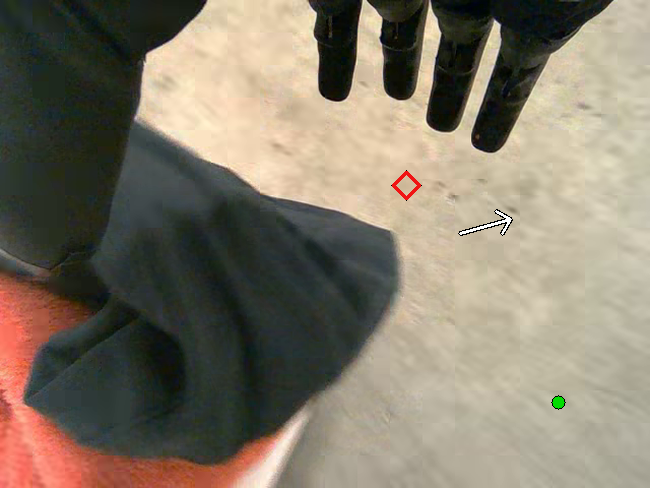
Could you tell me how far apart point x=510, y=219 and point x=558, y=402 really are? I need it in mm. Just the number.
256

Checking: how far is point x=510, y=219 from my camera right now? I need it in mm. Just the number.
511

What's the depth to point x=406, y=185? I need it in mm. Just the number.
538

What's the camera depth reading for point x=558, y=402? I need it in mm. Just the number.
532

